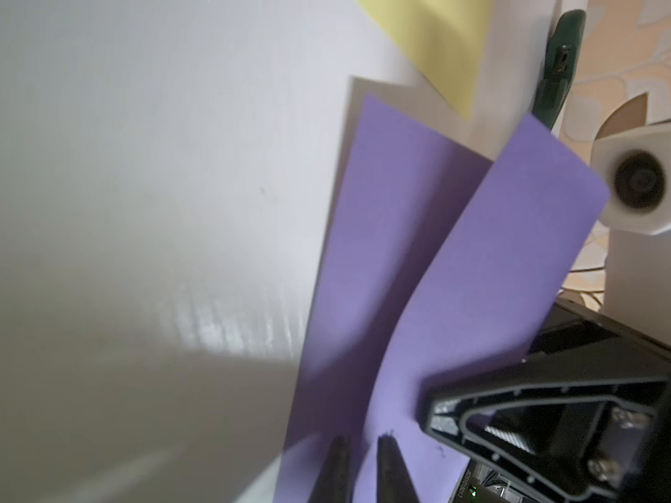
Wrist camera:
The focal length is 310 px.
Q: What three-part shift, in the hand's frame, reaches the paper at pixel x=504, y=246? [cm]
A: right: 4.4 cm, then up: 5.2 cm, then forward: 2.9 cm
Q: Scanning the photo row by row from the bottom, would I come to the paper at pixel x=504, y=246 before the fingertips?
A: no
